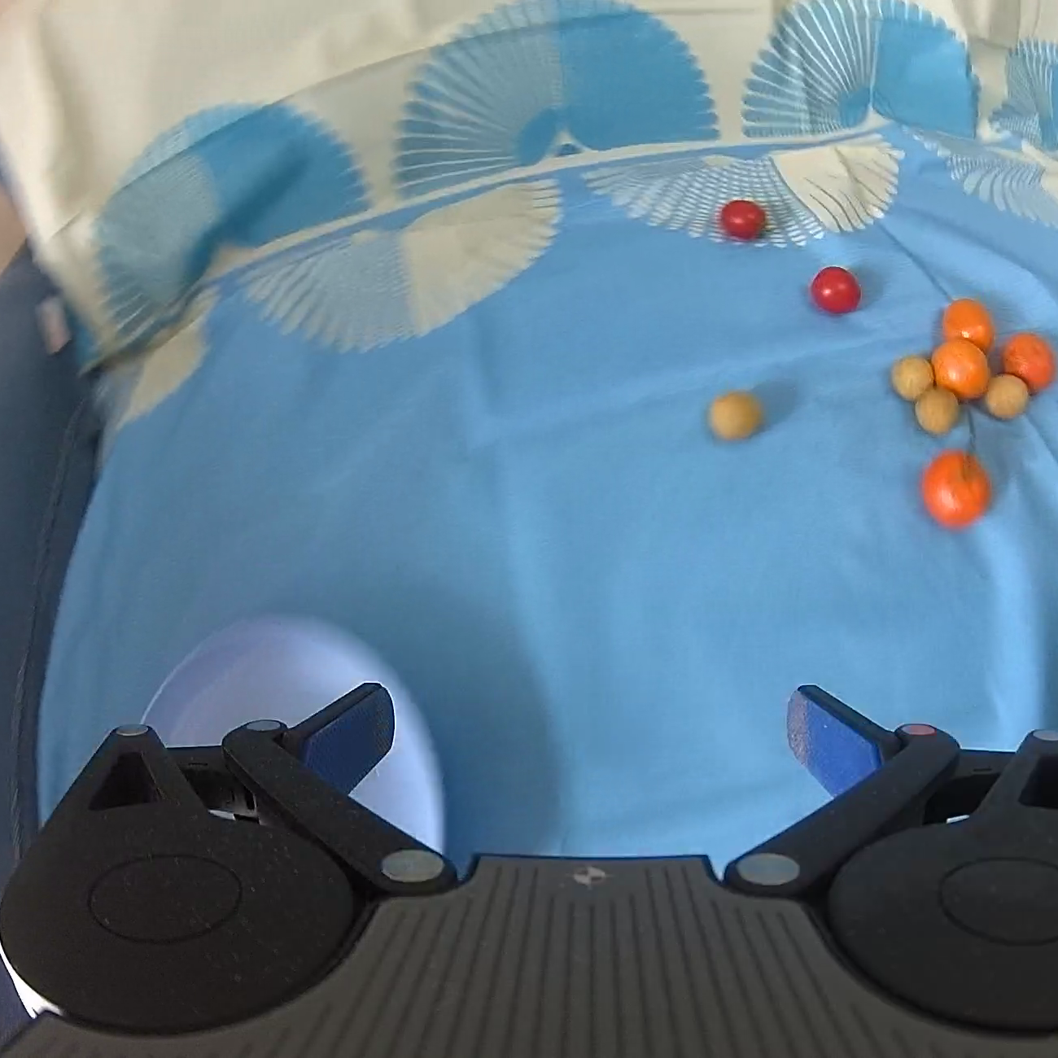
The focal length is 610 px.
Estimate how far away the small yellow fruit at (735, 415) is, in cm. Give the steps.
Actual size ≈ 3.0 cm
Edges: (708, 421), (762, 410)
Size in pixels = √((762 − 708)² + (421 − 410)²) = 55 px
Depth = focal length × actual size ÷ size in pixels = 610 × 3.0 ÷ 55 = 33.3 cm
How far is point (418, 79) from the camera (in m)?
0.35
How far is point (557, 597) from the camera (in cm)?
29.1
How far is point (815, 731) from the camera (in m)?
0.12
